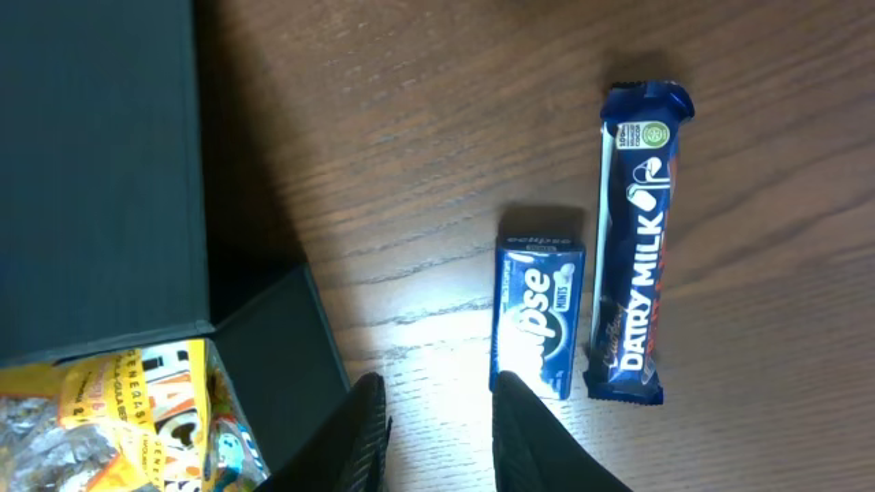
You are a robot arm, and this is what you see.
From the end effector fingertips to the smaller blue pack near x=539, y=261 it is 11 centimeters.
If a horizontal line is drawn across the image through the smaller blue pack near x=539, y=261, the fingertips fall below it.
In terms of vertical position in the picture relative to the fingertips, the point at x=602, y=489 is further down.
